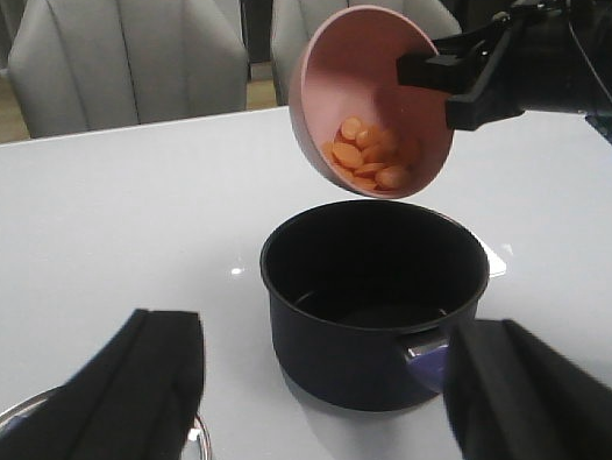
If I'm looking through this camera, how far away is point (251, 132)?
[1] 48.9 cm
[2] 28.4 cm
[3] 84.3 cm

3

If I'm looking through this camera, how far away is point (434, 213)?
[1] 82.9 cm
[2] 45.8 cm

2

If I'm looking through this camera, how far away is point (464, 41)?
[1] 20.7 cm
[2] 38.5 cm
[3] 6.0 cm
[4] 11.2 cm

2

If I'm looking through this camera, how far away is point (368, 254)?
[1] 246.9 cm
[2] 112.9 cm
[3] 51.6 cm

3

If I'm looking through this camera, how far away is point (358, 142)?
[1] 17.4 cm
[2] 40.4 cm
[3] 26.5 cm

2

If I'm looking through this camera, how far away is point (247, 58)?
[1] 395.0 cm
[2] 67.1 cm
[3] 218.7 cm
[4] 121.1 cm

4

